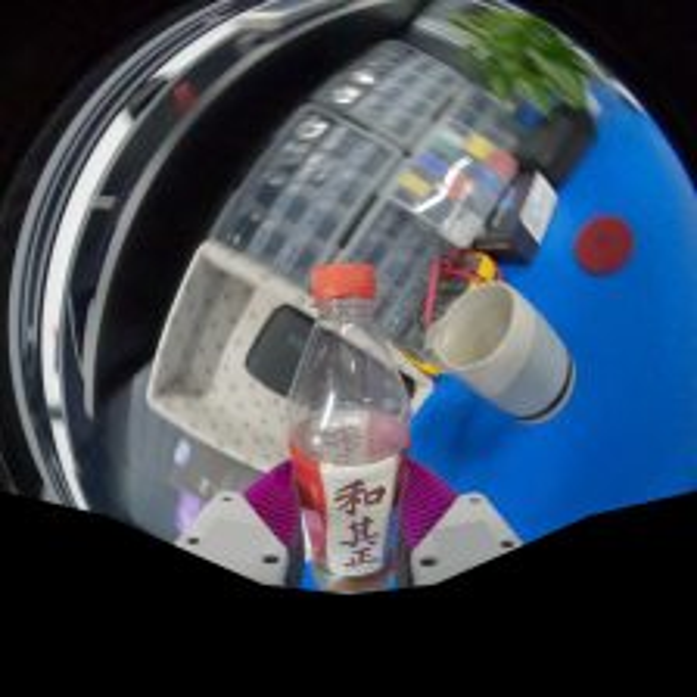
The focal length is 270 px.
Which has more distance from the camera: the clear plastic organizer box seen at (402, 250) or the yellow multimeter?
My answer is the clear plastic organizer box.
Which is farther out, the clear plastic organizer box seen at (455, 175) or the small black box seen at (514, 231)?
Farther: the clear plastic organizer box
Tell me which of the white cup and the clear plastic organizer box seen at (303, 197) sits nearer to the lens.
That's the white cup.
